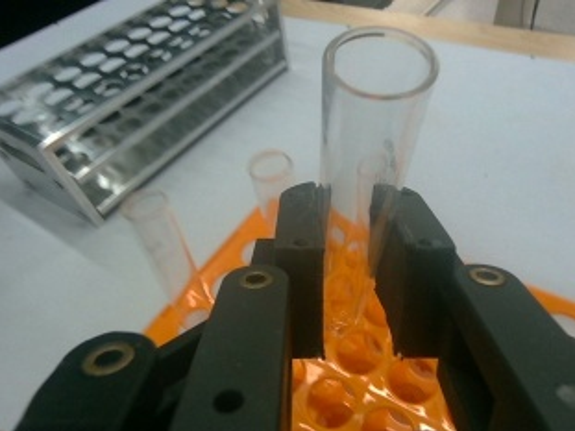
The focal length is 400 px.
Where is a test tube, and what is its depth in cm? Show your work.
Pixel: (152, 232)
Edges: (152, 265), (186, 247)
Apparent span = sqrt((186 - 152)**2 + (265 - 247)**2) = 38 px
Physical span ~ 1.3 cm
Depth = focal length * physical span / apparent span = 400 * 1.3 / 38 = 13.7 cm
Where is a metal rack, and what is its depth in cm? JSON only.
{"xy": [91, 121], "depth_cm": 25.6}
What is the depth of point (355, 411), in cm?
14.4
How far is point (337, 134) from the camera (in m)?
0.070
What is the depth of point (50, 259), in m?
0.271
